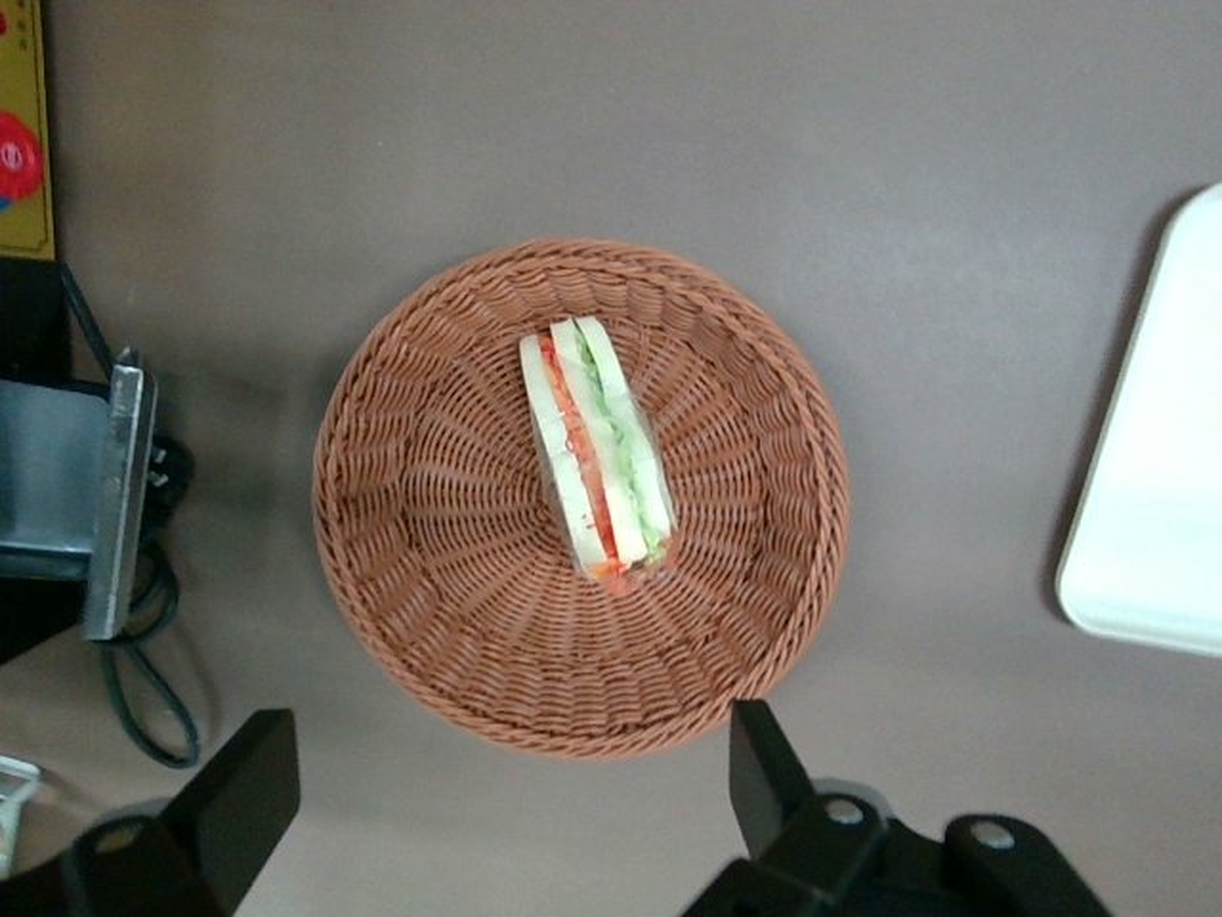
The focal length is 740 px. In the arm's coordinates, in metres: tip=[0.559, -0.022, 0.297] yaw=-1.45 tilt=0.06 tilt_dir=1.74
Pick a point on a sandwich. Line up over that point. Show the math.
Sandwich: pixel (600, 457)
Spot straight below the gripper: (609, 516)
Gap right in the image ≈ -0.005 m
Gap up in the image ≈ 0.024 m
Image right, in the arm's axes = (cos(yaw), sin(yaw)) = (cos(-1.45), sin(-1.45)) = (0.121, -0.993)
Image up, in the arm's axes = (-sin(yaw), cos(yaw)) = (0.993, 0.121)
Move = gap right * image right + gap up * image up = -0.005 * (0.121, -0.993) + 0.024 * (0.993, 0.121) = (0.023, 0.008) m
Target = tip + move = (0.559, -0.022) + (0.023, 0.008) = (0.582, -0.014) m
Length of the move = sqrt(0.023^2 + 0.008^2) = 0.024 m
Lined up before moving (within 0.02 m)? 0.024 >= 0.02, so no
